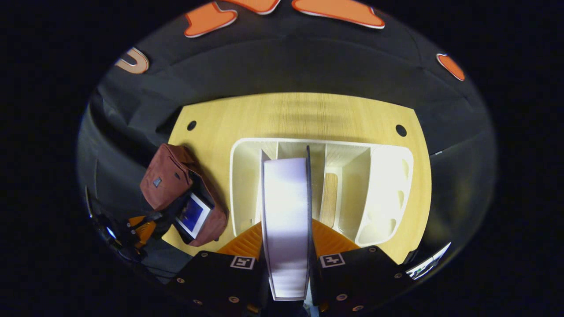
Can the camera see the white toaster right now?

No.

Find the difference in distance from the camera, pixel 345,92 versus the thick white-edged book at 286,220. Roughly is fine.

Pixel 345,92 is more remote from the camera than the thick white-edged book at 286,220 by 244 millimeters.

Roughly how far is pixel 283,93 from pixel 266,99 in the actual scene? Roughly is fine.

A straight line from pixel 283,93 to pixel 266,99 would be 61 millimeters long.

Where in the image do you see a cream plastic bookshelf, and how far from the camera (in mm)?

387,185, 213 millimeters

